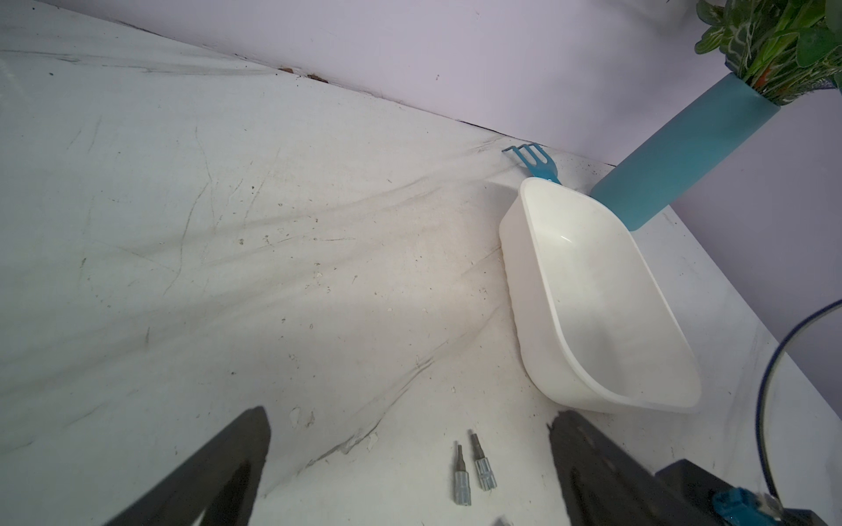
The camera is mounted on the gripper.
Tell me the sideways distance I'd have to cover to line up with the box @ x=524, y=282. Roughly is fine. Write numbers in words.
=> right by eleven centimetres
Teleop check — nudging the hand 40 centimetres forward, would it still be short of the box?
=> no
